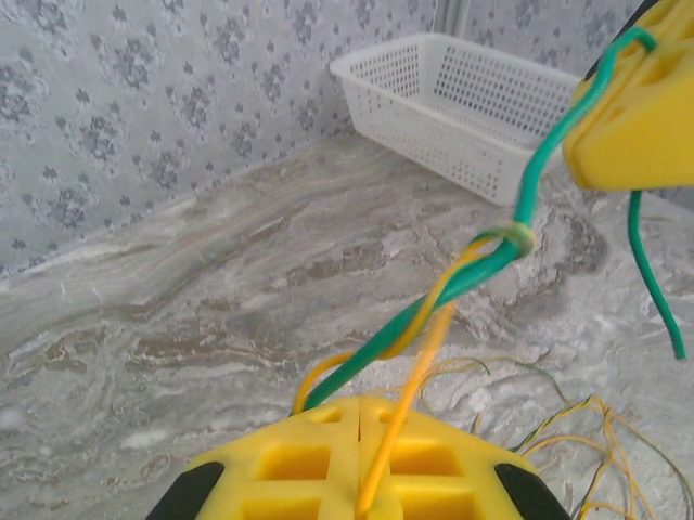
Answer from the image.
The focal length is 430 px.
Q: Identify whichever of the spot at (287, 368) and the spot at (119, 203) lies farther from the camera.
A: the spot at (119, 203)
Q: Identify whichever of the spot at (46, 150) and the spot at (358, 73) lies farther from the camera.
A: the spot at (358, 73)
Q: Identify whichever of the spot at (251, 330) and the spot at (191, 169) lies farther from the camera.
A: the spot at (191, 169)
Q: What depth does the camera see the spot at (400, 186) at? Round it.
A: roughly 58 cm
